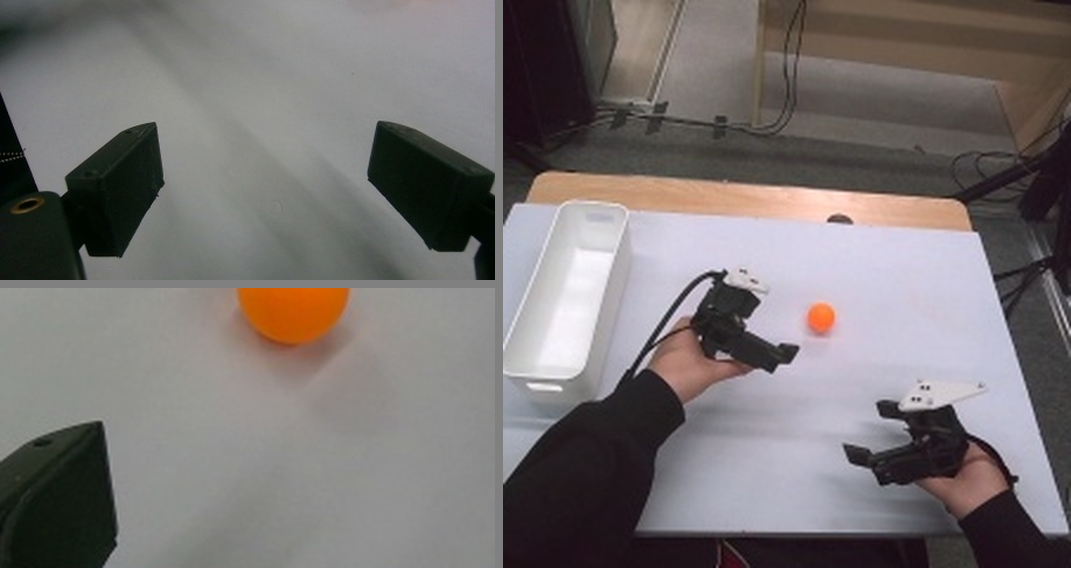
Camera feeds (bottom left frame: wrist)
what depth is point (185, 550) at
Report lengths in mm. 155mm or so.
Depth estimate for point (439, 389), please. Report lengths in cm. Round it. That's 19cm.
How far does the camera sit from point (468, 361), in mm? 201mm or so.
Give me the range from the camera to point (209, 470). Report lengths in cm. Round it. Close to 17cm.
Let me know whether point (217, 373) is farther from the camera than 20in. No
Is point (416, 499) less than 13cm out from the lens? No
